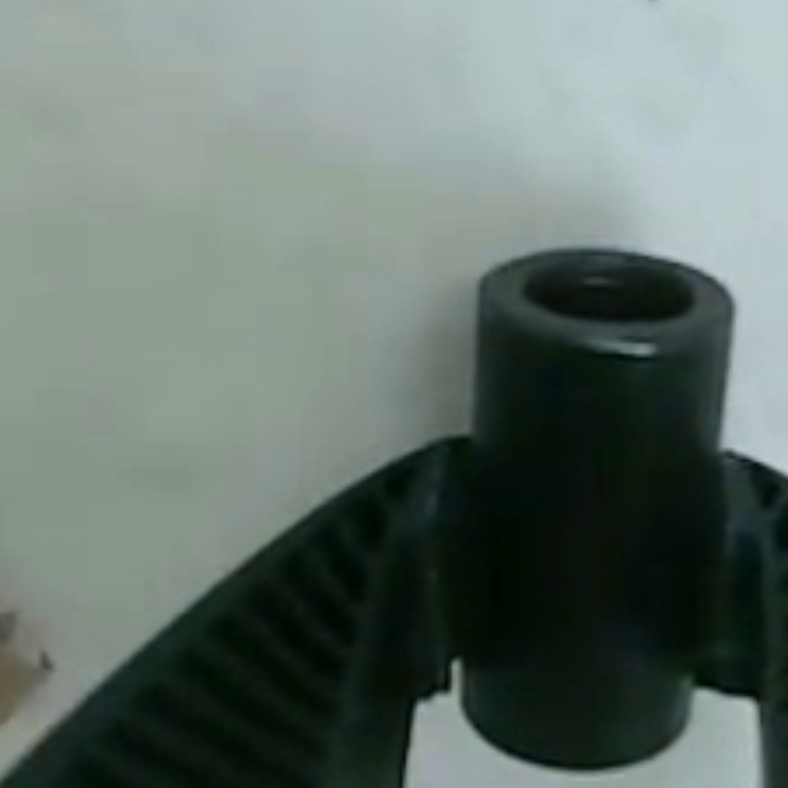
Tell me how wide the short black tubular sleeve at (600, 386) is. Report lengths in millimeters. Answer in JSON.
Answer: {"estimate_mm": 20}
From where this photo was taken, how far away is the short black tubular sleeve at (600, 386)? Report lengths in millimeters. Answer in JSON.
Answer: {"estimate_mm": 109}
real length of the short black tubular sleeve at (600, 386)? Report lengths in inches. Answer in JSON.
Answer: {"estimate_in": 1.6}
